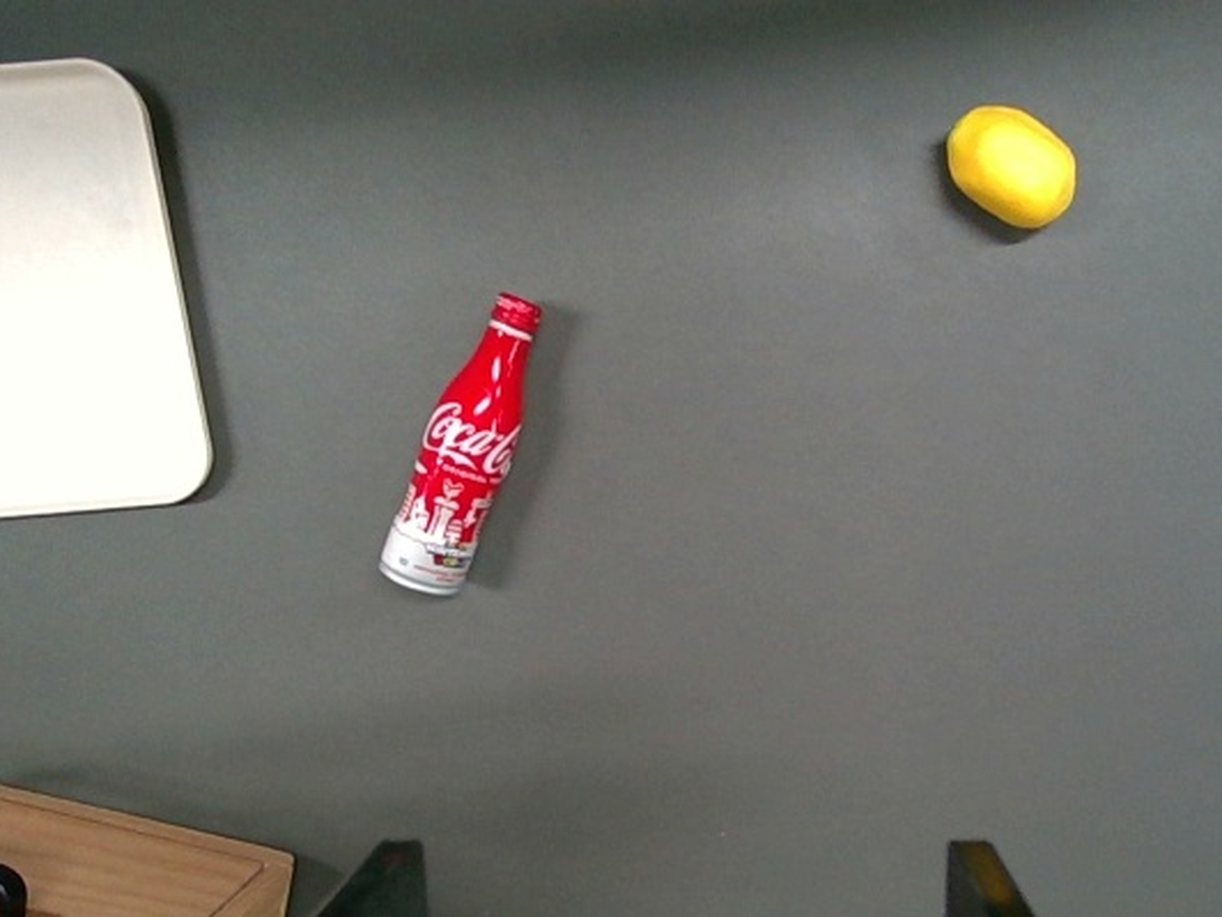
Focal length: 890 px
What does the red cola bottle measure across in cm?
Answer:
Approximately 5.5 centimetres.
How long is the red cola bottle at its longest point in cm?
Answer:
It's about 19.5 centimetres long.
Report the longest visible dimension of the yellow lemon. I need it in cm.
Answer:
8.5 centimetres.
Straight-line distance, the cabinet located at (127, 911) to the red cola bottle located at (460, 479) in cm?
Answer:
It comes to 33.4 centimetres.
